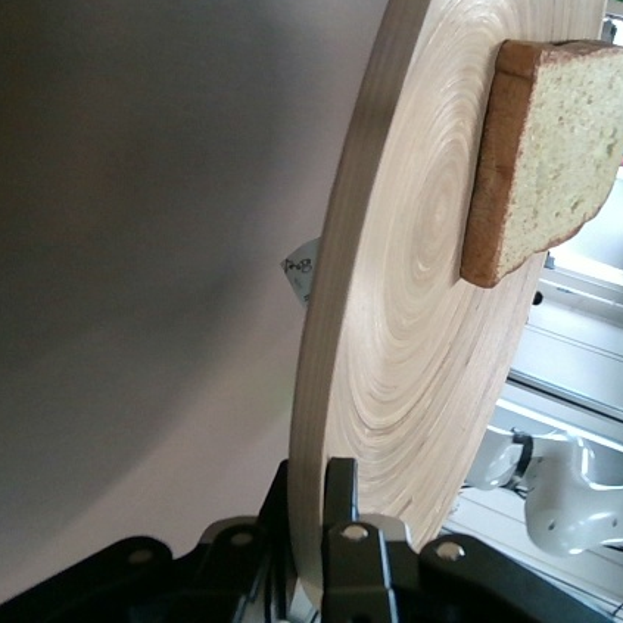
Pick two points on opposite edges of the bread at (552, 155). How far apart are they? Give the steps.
True span ≈ 8.5 cm
Edges: (534, 254), (574, 41)
Apparent span = √((574 − 534)² + (254 − 41)²) = 217 px
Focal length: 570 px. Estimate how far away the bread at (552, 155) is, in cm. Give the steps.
Distance from the camera = focal length × true span / apparent span = 570 × 8.5 / 217 = 22.3 cm
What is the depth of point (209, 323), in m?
0.35
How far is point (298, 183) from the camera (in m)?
0.40
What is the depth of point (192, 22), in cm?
24.4
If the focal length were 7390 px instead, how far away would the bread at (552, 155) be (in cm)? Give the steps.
Distance from the camera = focal length × true span / apparent span = 7390 × 8.5 / 217 = 289.5 cm
